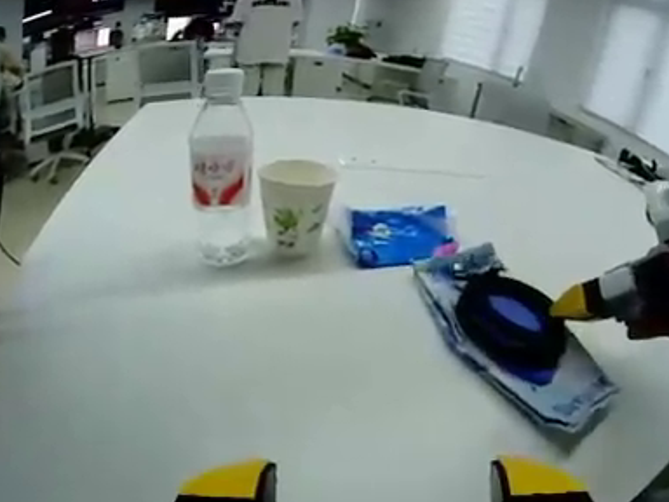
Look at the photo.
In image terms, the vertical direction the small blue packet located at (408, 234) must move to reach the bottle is up.
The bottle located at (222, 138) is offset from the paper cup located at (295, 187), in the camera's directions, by 51 millimetres to the left, 30 millimetres up and 50 millimetres back.
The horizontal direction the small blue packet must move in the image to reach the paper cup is left.
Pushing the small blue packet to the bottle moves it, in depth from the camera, closer
